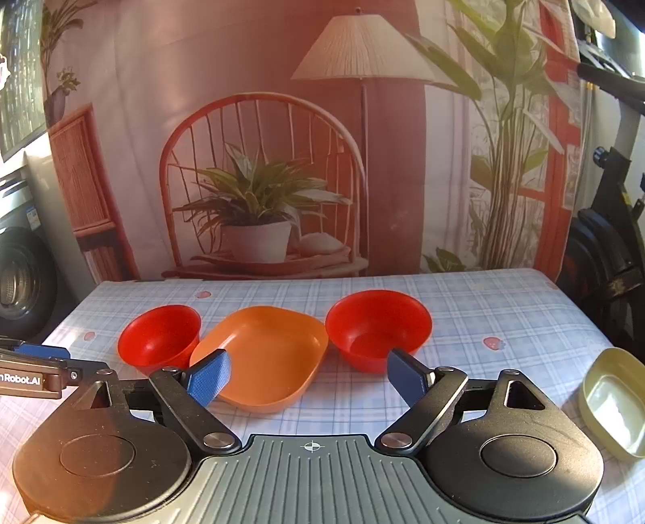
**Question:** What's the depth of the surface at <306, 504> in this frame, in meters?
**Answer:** 0.040

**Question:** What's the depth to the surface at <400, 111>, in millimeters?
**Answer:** 443

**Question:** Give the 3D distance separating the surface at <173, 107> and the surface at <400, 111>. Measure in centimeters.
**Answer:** 41.1

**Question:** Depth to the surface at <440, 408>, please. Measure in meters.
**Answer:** 0.067

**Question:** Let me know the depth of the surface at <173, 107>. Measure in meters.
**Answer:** 0.459

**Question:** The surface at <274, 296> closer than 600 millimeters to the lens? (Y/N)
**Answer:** Y

